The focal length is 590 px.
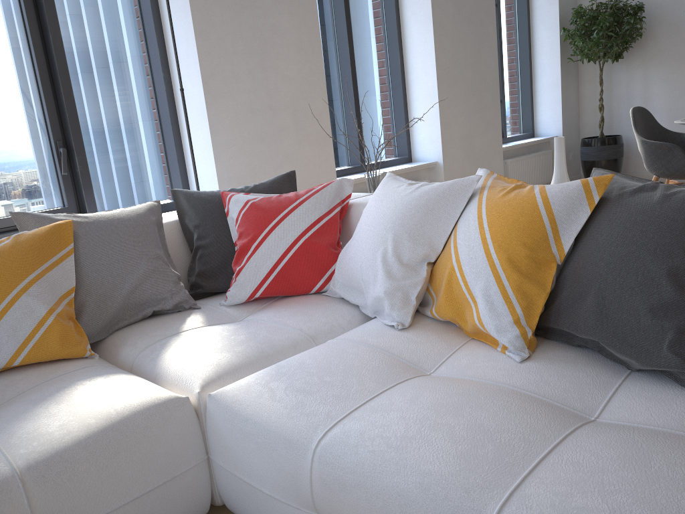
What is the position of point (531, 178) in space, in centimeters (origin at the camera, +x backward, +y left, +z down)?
(-640, -204, -85)

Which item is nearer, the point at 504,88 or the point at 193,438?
the point at 193,438

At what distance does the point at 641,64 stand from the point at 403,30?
117 inches

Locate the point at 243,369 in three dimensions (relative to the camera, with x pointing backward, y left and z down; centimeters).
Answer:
(-163, 27, 31)

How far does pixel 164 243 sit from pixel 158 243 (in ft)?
0.31

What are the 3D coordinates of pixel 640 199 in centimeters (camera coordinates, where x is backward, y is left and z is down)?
(-138, -69, -13)

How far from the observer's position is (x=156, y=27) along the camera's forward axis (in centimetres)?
361

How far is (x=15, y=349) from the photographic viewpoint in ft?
5.59

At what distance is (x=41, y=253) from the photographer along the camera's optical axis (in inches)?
73.4

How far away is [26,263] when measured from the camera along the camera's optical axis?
1.81 meters

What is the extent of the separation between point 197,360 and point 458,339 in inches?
28.6

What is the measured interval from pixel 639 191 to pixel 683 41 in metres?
5.81

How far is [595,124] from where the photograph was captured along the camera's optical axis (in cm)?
688

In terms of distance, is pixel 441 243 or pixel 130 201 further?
pixel 130 201

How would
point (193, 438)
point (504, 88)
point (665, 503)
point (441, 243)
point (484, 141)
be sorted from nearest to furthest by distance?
point (665, 503)
point (193, 438)
point (441, 243)
point (484, 141)
point (504, 88)

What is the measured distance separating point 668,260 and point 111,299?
164 cm

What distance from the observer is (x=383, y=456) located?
112 cm

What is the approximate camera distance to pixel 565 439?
1093 mm

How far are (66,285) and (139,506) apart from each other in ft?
2.65

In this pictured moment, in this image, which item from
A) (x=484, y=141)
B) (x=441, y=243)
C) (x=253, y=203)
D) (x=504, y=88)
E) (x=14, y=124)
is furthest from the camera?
(x=504, y=88)

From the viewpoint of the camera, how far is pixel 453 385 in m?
1.34

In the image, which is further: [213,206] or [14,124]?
[14,124]

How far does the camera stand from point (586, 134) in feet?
22.9
